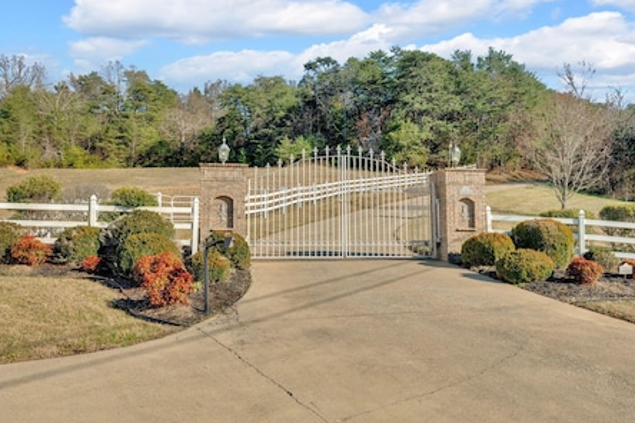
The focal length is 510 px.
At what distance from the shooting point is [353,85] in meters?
45.1

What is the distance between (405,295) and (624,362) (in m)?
3.22

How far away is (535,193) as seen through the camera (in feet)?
98.6

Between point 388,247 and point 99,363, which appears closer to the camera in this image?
point 99,363

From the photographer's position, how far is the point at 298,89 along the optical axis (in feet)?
150

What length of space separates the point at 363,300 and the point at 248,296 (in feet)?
5.68

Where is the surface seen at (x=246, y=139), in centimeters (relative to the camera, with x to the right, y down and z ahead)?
(-649, -662, 4654)

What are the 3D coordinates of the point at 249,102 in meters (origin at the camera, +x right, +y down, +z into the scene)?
(-6.11, -9.85, 45.71)

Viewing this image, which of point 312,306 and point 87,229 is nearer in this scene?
point 312,306

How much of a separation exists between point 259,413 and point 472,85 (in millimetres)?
44049

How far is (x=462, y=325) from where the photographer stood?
20.6 feet

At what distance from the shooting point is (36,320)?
6050mm

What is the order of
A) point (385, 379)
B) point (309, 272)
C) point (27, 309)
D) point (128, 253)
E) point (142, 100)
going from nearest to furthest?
1. point (385, 379)
2. point (27, 309)
3. point (128, 253)
4. point (309, 272)
5. point (142, 100)

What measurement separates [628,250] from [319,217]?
10728mm

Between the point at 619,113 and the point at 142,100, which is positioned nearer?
the point at 619,113

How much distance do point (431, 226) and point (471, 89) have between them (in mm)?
35644

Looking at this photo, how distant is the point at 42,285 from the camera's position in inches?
296

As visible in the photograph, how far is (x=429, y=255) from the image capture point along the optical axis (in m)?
11.8

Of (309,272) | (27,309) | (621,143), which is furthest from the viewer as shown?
(621,143)

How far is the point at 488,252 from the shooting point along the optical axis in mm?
9753

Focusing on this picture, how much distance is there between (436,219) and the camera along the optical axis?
37.8 feet

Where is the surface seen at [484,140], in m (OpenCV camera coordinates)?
(14.18, -6.04, 43.70)

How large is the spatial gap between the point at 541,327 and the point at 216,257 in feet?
16.1
